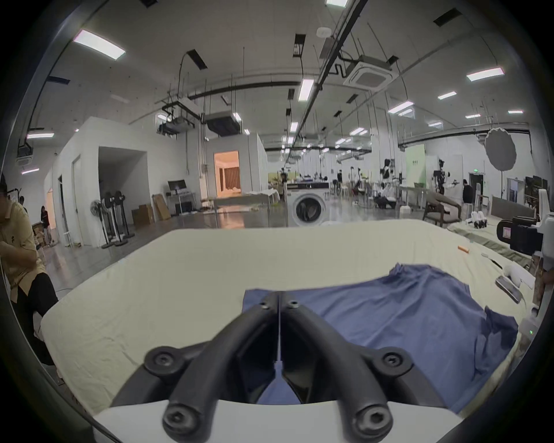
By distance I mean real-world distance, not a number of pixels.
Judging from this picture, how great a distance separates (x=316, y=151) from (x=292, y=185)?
6.880 m

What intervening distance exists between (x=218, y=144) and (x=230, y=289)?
717.2cm

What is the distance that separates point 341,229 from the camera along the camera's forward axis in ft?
3.052

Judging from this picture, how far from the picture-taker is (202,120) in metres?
5.026

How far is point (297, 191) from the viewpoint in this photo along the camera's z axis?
6.758ft

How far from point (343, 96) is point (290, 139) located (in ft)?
11.898

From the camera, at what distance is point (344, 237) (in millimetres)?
800

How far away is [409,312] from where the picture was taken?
26.2cm

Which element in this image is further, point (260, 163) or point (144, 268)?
point (260, 163)

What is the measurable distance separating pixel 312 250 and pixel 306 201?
1.611 m

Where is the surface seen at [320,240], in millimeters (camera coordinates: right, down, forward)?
(216, 90, 795)

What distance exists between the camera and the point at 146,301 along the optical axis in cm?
33.8

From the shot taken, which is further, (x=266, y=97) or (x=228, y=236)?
(x=266, y=97)

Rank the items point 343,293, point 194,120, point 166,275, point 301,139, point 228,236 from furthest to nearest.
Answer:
point 301,139 > point 194,120 > point 228,236 > point 166,275 > point 343,293

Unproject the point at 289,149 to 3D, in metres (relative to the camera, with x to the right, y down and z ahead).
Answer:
(0.595, -3.655, 7.736)

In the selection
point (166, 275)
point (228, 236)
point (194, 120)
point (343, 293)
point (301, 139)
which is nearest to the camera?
point (343, 293)

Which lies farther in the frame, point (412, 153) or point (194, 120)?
point (194, 120)

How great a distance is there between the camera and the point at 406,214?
3461 mm

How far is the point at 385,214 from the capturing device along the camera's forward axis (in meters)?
3.637

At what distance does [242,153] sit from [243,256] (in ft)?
21.702

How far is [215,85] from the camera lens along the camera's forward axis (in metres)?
4.572

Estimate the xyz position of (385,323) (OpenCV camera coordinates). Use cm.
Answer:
(23.3, 22.0, 25.8)

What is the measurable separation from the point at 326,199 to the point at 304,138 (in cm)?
707.9
